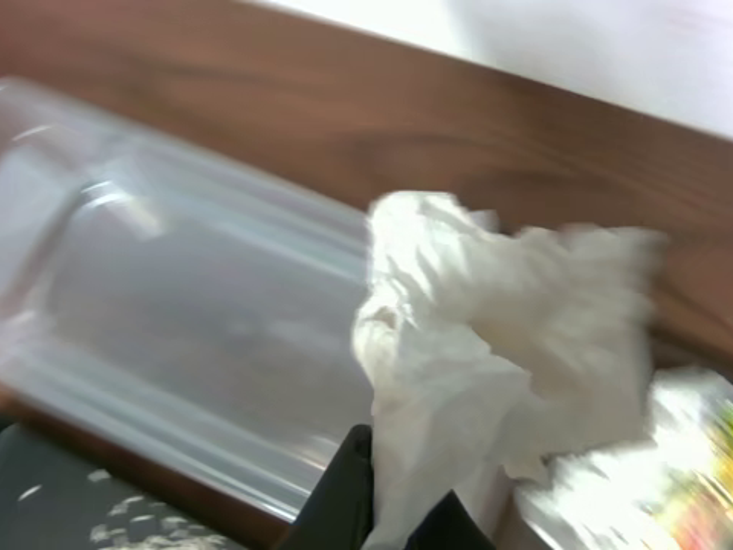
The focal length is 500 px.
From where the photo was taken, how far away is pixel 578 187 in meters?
0.347

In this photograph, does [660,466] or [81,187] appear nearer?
[660,466]

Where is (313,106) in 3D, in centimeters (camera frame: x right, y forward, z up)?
(-4.0, 37.9, 12.9)

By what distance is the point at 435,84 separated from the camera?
1.246ft

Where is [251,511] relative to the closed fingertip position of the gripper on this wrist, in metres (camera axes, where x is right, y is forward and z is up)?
(-0.069, 0.198, -0.106)

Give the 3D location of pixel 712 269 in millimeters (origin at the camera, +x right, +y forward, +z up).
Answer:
(230, 321, 4)

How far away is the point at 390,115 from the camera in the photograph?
374 mm

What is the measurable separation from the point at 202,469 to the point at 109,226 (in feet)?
0.600

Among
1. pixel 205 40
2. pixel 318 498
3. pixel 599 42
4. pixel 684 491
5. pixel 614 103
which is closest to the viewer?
pixel 318 498

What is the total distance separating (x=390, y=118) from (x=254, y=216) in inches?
4.92

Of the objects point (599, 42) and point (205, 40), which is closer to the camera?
point (599, 42)

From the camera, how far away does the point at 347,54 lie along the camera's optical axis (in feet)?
1.288

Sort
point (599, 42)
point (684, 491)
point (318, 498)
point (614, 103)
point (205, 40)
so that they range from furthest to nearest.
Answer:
point (205, 40) > point (614, 103) > point (599, 42) > point (684, 491) > point (318, 498)

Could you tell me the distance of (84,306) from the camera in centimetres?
34.0

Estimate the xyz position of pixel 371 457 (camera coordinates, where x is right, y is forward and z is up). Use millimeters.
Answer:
(1, 80, -29)

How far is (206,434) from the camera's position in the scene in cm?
30.9

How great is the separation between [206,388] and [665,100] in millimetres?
367

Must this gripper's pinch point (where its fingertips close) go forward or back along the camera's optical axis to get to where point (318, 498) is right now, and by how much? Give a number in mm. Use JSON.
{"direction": "back", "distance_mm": 30}

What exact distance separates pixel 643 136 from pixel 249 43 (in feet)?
1.022

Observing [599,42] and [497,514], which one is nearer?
[497,514]

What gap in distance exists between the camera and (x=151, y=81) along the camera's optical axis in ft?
1.294

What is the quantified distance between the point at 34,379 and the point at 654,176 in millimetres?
445

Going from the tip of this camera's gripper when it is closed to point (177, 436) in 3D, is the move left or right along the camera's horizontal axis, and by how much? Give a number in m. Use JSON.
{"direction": "left", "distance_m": 0.118}

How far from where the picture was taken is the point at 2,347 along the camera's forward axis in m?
0.336

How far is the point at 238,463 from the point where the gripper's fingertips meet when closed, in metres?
0.235

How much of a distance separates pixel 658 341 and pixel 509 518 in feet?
0.476

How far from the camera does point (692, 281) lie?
320 millimetres
